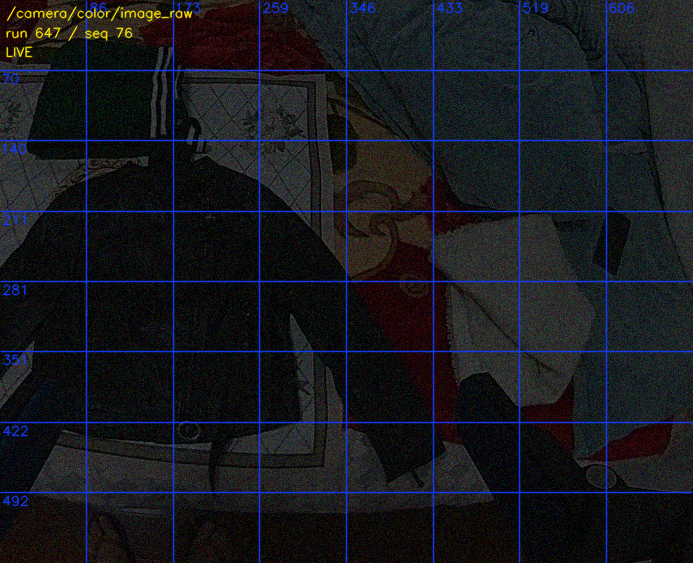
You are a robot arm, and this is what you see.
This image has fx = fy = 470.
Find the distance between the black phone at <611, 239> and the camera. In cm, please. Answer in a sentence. The range from the camera to the black phone at <611, 239> is 88.6 centimetres.
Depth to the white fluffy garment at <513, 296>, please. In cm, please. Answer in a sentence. The scene depth at the white fluffy garment at <513, 296> is 77.7 centimetres.
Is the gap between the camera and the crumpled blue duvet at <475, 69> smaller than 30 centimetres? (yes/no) No
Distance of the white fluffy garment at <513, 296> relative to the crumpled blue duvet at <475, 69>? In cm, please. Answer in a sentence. The distance separating the crumpled blue duvet at <475, 69> and the white fluffy garment at <513, 296> is roughly 39.5 centimetres.
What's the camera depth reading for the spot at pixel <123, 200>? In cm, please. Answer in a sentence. As far as I can tell, the spot at pixel <123, 200> is 72.0 centimetres from the camera.
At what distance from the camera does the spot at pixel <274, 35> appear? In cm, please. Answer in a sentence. In camera coordinates, the spot at pixel <274, 35> has a depth of 99.1 centimetres.
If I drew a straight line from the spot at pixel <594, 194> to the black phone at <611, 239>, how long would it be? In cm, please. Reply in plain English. Straight-line distance, the spot at pixel <594, 194> to the black phone at <611, 239>: 14.3 centimetres.
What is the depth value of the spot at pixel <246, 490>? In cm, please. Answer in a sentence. The spot at pixel <246, 490> is at a depth of 62.0 centimetres.
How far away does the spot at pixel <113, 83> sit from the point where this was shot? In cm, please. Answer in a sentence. The z-distance from the camera to the spot at pixel <113, 83> is 75.7 centimetres.
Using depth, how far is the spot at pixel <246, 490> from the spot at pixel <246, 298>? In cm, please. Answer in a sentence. The distance separating the spot at pixel <246, 490> and the spot at pixel <246, 298> is roughly 29.3 centimetres.
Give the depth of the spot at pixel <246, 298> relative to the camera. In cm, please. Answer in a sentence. Looking through the camera, the spot at pixel <246, 298> is about 70.5 centimetres away.
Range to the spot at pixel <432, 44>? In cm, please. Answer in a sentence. In this image, the depth of the spot at pixel <432, 44> is roughly 76.2 centimetres.
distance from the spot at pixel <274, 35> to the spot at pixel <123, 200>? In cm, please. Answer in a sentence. As the crow flies, the spot at pixel <274, 35> to the spot at pixel <123, 200> is 56.8 centimetres.
